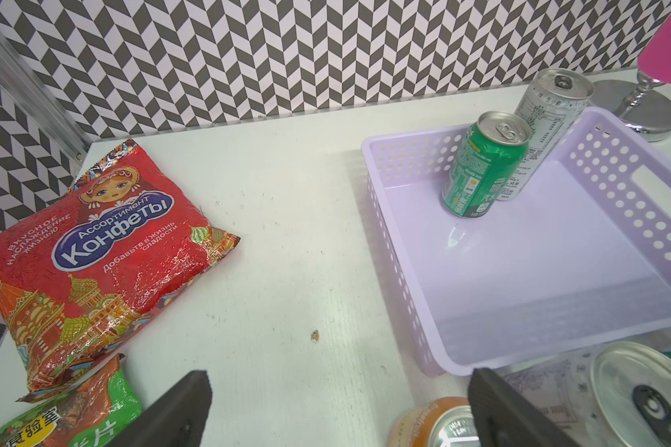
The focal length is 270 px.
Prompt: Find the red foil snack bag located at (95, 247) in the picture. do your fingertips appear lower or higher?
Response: The fingertips are lower in the picture.

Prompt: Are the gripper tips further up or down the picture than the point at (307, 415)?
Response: In the picture, the gripper tips appear further up.

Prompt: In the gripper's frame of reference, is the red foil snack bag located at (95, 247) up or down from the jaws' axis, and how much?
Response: It's 7.6 centimeters down.

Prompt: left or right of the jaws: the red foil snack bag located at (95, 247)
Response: The red foil snack bag located at (95, 247)? left.

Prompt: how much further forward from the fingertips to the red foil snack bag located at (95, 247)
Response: About 20.2 centimeters, forward only.

